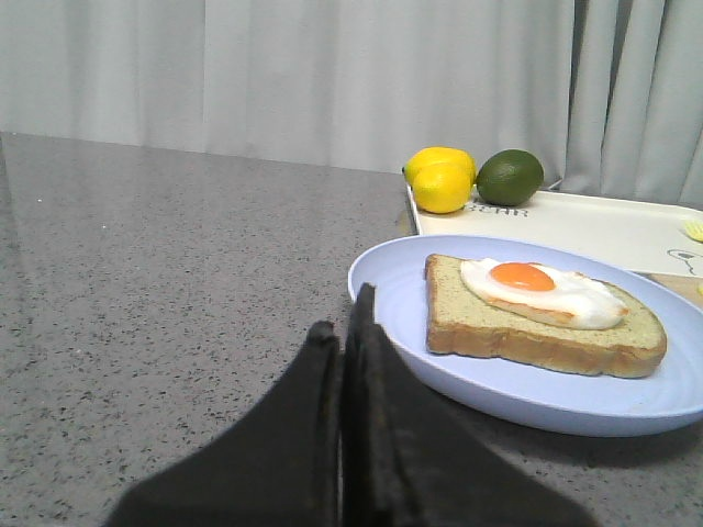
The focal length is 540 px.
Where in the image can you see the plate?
(548, 400)

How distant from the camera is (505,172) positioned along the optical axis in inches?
24.80

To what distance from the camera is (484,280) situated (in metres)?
0.349

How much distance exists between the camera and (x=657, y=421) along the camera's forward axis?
232mm

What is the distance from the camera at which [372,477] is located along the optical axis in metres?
0.069

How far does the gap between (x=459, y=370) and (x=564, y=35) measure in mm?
574

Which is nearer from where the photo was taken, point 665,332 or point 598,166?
point 665,332

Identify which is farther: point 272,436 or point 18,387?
point 18,387

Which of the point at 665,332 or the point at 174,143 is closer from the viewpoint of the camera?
the point at 665,332

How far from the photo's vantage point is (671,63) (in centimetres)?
73.8

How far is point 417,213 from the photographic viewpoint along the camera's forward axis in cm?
58.6

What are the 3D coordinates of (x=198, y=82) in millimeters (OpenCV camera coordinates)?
(-213, -216, 747)

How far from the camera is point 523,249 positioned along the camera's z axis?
1.421 feet

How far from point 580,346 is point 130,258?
315 mm

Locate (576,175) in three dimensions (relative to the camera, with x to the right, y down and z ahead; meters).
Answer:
(0.326, -0.093, 0.791)

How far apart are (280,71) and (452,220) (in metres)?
0.334

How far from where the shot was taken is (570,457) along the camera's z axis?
0.251 m

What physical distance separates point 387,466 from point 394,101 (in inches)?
28.71
